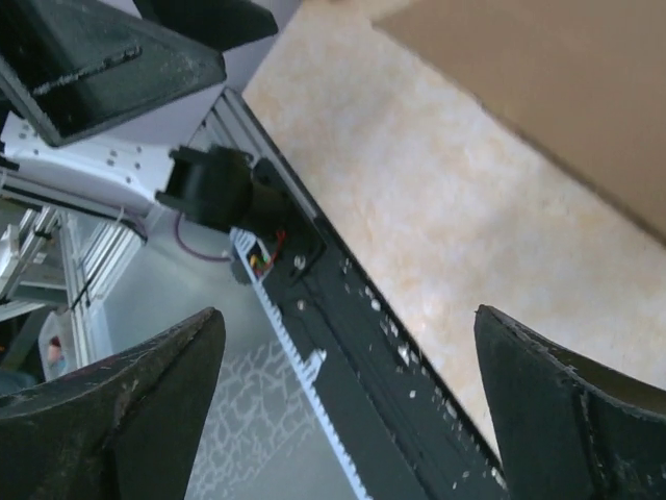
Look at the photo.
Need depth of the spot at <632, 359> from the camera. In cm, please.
I'd estimate 29.3 cm.
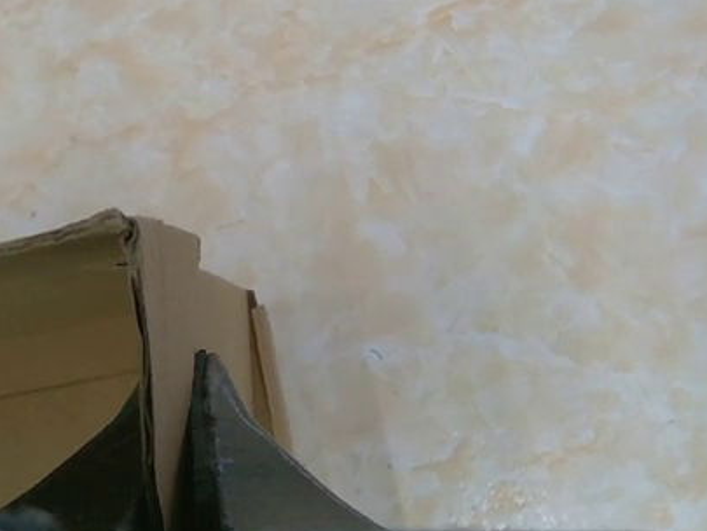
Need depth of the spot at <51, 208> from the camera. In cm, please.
I'd estimate 37.1 cm.
